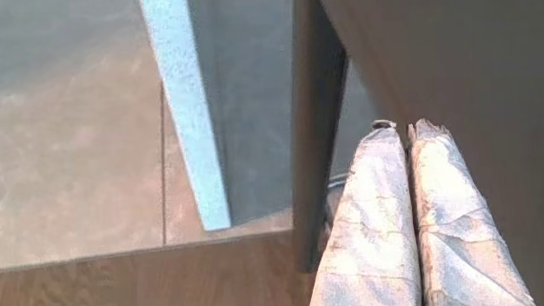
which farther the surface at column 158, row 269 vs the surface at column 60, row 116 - the surface at column 60, row 116
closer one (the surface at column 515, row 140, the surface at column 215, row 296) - the surface at column 515, row 140
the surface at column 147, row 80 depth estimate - 1.108 m
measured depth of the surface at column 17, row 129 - 1.039 m
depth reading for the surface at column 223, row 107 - 1.064 m
